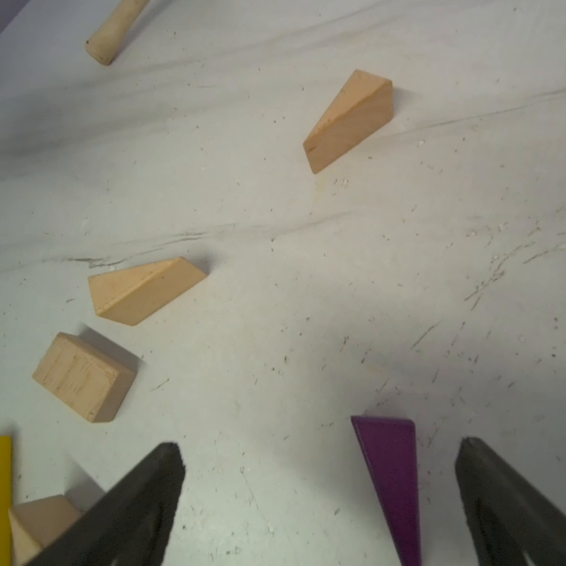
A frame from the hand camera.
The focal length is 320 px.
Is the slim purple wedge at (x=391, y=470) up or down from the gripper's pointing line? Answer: Move the gripper down.
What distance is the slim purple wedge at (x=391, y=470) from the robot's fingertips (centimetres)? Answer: 5.2 cm away.
